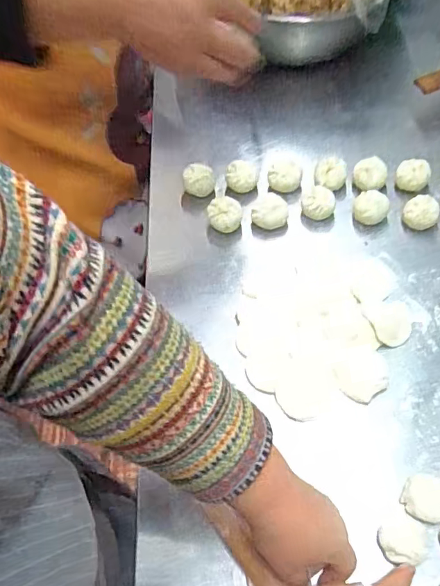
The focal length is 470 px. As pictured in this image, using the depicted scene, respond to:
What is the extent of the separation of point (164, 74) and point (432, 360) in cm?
53.9

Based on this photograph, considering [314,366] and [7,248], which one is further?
[314,366]

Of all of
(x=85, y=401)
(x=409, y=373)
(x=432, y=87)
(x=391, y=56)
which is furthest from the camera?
(x=391, y=56)

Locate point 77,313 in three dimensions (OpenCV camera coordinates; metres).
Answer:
(-0.068, 0.013, 0.241)

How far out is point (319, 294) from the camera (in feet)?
1.74

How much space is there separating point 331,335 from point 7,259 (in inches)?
13.98

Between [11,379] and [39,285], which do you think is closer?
[39,285]

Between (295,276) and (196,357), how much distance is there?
29.0cm

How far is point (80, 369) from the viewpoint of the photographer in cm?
25.0

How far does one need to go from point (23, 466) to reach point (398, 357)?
1.238 ft

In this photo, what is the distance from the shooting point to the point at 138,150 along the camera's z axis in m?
0.85

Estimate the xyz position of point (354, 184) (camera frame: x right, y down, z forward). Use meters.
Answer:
(0.175, -0.130, 0.605)

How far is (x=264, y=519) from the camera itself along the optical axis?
0.986 feet

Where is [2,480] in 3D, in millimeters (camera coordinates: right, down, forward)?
(-98, 87, 213)

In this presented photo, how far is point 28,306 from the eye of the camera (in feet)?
0.76

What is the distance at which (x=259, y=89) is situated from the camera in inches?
29.31

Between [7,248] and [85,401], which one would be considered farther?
[85,401]

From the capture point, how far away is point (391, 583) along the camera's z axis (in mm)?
334

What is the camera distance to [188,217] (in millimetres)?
641

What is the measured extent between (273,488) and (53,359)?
0.558 feet

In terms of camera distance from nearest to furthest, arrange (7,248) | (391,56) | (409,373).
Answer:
(7,248) → (409,373) → (391,56)

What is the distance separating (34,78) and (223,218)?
10.29 inches

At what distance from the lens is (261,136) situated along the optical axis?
72.3 cm
